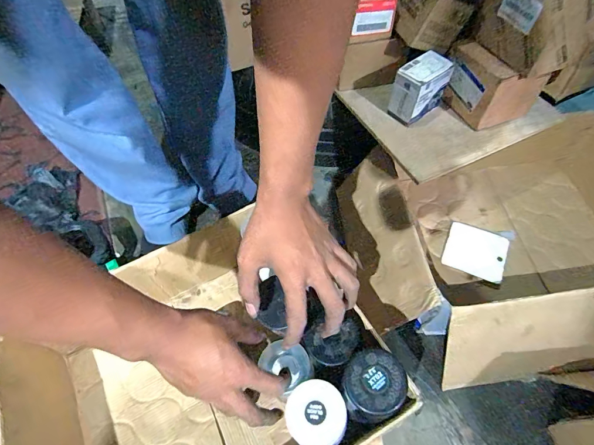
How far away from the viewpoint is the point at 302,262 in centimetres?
34.2

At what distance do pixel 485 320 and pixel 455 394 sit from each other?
139mm

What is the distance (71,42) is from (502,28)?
1.862 feet

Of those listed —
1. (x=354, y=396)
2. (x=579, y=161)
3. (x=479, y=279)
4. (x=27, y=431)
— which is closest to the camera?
(x=354, y=396)

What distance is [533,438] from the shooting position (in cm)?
47.9

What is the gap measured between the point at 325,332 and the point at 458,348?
0.823ft

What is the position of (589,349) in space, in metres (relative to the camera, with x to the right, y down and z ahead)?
(0.427, 0.186, 0.486)

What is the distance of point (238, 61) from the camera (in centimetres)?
62.7

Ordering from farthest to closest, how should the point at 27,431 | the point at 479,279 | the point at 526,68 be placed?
the point at 479,279 > the point at 526,68 > the point at 27,431

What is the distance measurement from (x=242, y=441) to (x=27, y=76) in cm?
51.7

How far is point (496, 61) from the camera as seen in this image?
1.646 feet

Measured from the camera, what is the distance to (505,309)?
0.460 meters

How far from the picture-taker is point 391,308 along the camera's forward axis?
53.4 centimetres

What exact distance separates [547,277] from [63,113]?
0.779m

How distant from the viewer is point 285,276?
0.342 meters

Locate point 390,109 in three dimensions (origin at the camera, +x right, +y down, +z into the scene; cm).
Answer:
(15.7, -18.7, 56.7)

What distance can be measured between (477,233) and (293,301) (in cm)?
47.0

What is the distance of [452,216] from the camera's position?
0.680 meters

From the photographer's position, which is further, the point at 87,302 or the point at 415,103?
the point at 415,103

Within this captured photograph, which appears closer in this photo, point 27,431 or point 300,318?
point 300,318

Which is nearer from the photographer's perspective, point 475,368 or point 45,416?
point 45,416

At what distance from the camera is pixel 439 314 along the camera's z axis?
0.487 m

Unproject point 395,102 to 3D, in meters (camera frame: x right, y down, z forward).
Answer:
(0.160, -0.194, 0.552)
